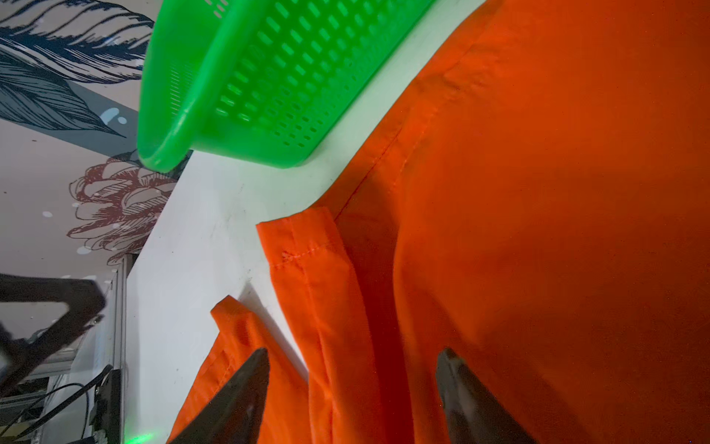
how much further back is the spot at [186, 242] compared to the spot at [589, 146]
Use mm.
About 236 mm.
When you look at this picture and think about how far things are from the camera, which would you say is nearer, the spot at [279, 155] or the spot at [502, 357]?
The spot at [502, 357].
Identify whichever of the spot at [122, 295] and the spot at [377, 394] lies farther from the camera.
The spot at [122, 295].
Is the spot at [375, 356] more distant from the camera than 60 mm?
Yes.
